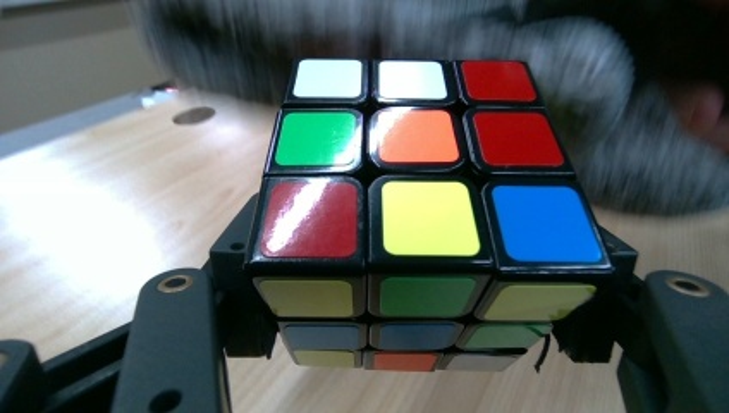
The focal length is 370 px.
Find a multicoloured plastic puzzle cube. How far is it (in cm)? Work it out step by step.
Pixel: (427, 253)
Edge pixels: (257, 214), (592, 217)
Size in pixels = √((592 - 257)² + (217 - 214)²) = 335 px
Actual size ≈ 6.1 cm
Distance from the camera = focal length · actual size / size in pixels = 370 · 6.1 / 335 = 6.7 cm
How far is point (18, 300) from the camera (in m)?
0.222
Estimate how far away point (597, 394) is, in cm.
16.6
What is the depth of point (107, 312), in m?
0.213
